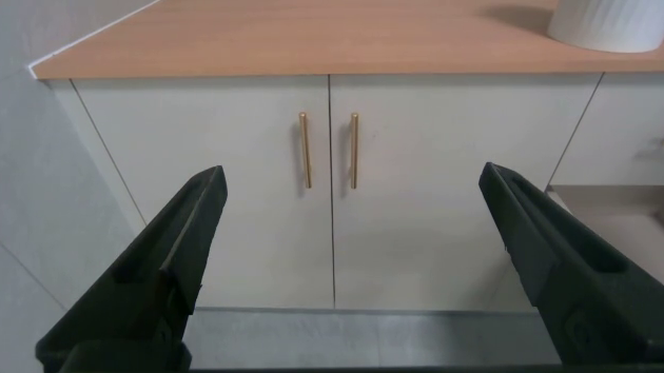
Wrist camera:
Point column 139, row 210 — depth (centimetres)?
68
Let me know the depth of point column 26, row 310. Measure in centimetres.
48
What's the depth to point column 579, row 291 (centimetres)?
8
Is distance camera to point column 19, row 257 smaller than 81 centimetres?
Yes
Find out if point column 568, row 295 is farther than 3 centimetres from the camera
Yes
